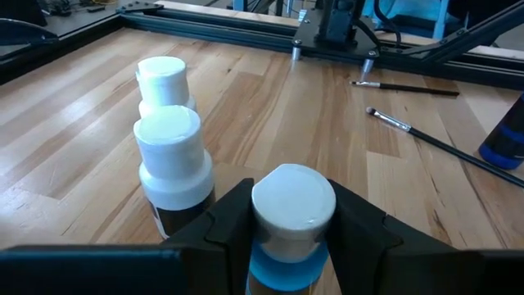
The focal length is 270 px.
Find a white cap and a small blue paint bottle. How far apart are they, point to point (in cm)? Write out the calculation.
White cap: pixel (160, 73), depth: about 14.0 cm
Small blue paint bottle: pixel (501, 150), depth: about 23.9 cm
Offset in the image plane: about 27.5 cm
Depth offset = 23.9 - 14.0 = 9.9 cm
Straight-line distance = sqrt(offset in the image plane^2 + depth offset^2) = sqrt(27.5^2 + 9.9^2) = 29.2 cm
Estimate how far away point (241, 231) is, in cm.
7.5
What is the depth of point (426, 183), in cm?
22.8
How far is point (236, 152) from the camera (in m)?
0.24
